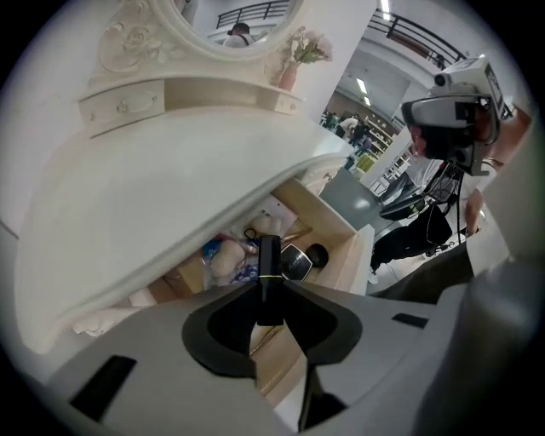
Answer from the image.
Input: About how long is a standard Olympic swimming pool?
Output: A standard Olympic swimming pool is 50 metres long.
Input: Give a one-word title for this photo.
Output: Vanity
Input: What's the distance from my viewpoint to the point at pixel x=295, y=261? No need to be exact. Spell it out.
Output: Twenty-two centimetres
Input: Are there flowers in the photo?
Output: Yes, there are.
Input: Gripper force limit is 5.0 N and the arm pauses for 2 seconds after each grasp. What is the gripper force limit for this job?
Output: The gripper force limit is 5.0 N.
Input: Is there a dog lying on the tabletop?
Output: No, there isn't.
Input: The white dressing table at pixel x=170, y=178 or the open wooden drawer at pixel x=345, y=243, farther from camera?
Output: The open wooden drawer
Input: Length of the straight line joining the open wooden drawer at pixel x=345, y=243 and the blue-and-white pouch at pixel x=246, y=273? No need to be exact. Spell it out.
Output: Twenty centimetres
